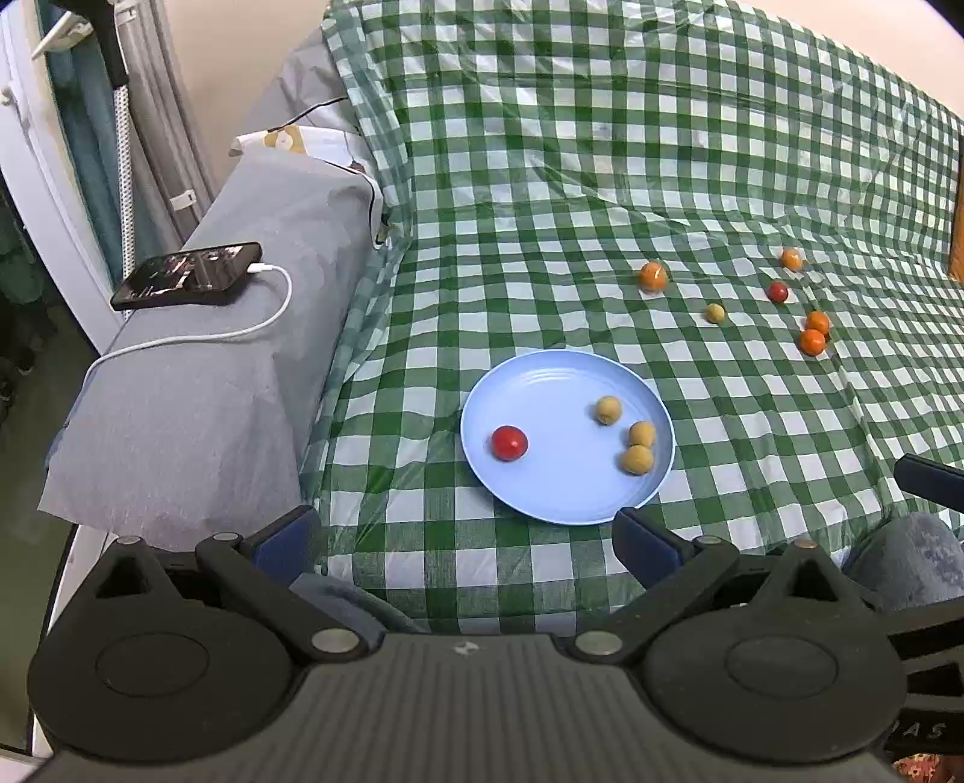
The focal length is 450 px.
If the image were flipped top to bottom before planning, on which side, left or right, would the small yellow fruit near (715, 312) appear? Right.
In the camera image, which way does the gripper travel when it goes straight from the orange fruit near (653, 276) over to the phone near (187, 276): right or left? Left.
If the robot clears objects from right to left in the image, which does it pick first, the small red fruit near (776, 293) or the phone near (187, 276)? The small red fruit.
